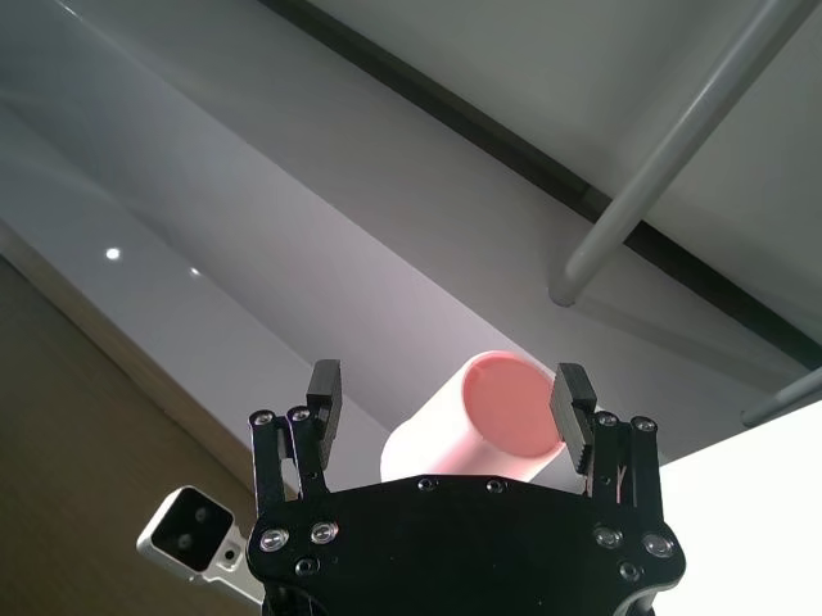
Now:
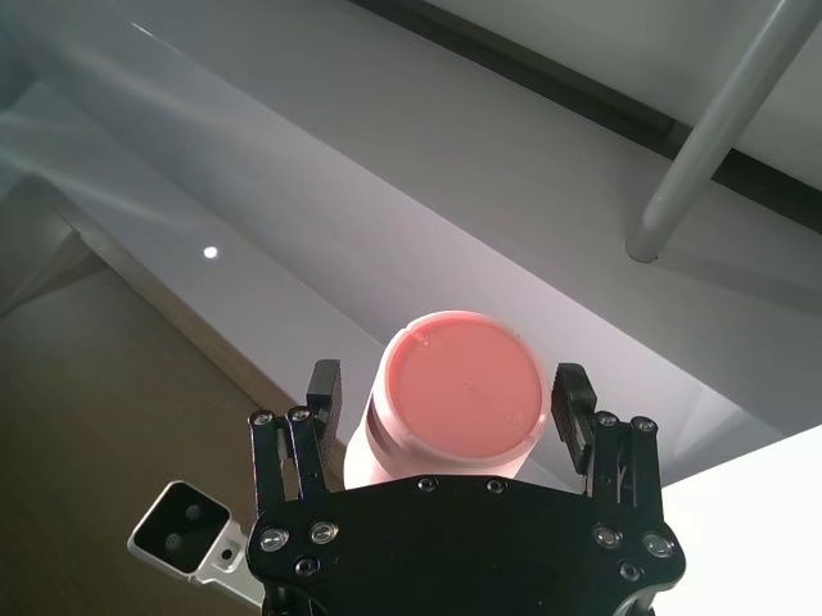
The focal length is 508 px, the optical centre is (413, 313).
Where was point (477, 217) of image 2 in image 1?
[422, 253]
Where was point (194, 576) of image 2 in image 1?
[201, 575]
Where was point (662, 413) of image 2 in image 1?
hidden
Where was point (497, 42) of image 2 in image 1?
[442, 94]
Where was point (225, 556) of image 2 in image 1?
[228, 556]
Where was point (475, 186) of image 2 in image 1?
[421, 224]
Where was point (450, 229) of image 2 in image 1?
[397, 261]
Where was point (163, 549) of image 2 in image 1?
[177, 549]
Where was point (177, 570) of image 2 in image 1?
[189, 568]
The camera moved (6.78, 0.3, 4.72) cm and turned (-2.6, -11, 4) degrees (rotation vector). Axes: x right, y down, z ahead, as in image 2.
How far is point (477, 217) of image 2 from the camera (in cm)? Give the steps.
Same point in image 1: (422, 253)
Lens distortion: small
With the camera's turn undone = (422, 253) rotated by (2.6, 11, -4) degrees = (516, 224)
Parallax in x = 516 - 477 = 39 px
Pixels from centre = 516 - 413 = 103 px
Depth = (focal length * move right - pixels from centre * move ahead) / parallax = (508 * 6.78 - 103 * 4.72) / 39 = (3444.24 - 486.16) / 39 = 2958.08 / 39 = 75.8 cm
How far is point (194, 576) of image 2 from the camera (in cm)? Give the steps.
Same point in image 1: (201, 575)
Lens distortion: small
With the camera's turn undone = (201, 575) rotated by (2.6, 11, -4) degrees = (328, 543)
Parallax in x = 328 - 194 = 134 px
Pixels from centre = 328 - 413 = -85 px
Depth = (focal length * move right - pixels from centre * move ahead) / parallax = (508 * 6.78 - (-85) * 4.72) / 134 = (3444.24 - (-401.2)) / 134 = 3845.44 / 134 = 28.7 cm
